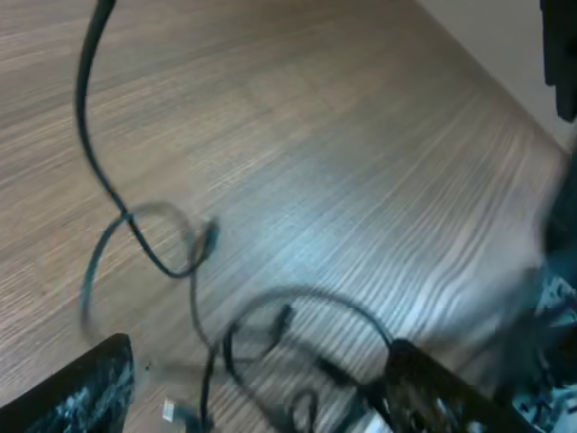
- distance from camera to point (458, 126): 0.665 m
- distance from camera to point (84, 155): 0.332 m
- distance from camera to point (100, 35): 0.399 m
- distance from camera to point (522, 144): 0.746 m
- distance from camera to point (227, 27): 0.503 m
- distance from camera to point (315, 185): 0.448 m
